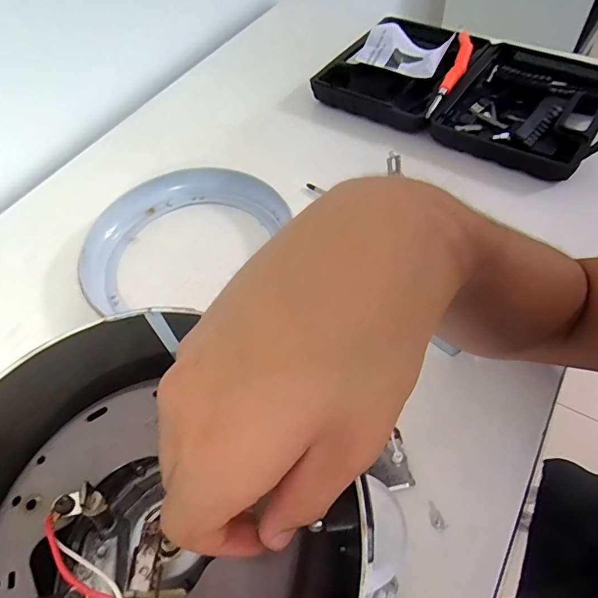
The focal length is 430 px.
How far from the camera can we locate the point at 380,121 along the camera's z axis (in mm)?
531

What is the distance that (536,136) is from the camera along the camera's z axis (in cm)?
47.2

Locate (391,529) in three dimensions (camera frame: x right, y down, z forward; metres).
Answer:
(0.059, 0.147, 0.274)

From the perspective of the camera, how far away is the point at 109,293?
427 mm

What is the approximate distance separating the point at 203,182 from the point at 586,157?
0.397 meters

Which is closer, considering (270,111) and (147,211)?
(147,211)

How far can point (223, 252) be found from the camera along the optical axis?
1.489 ft

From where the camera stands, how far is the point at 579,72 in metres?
0.514

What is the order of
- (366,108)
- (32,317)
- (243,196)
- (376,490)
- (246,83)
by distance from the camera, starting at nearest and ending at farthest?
(376,490) < (32,317) < (243,196) < (366,108) < (246,83)

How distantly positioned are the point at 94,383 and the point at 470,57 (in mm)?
549

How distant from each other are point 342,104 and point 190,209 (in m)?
0.234

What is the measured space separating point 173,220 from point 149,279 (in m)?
0.077

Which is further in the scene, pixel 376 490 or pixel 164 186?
pixel 164 186

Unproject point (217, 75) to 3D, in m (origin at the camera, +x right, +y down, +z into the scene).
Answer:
(-0.114, -0.312, 0.609)

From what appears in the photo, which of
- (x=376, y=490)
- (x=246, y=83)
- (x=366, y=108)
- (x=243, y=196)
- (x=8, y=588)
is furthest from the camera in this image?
(x=246, y=83)

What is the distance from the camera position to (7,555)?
20.8 centimetres

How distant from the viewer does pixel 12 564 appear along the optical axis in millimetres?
205

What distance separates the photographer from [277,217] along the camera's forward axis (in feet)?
1.527

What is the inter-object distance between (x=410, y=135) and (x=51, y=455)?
47.0 cm

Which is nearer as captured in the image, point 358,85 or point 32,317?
point 32,317

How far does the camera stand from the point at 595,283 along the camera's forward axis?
281 mm

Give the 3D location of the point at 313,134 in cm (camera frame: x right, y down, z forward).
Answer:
(1.7, -20.7, 54.6)

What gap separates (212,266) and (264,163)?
17.8 cm
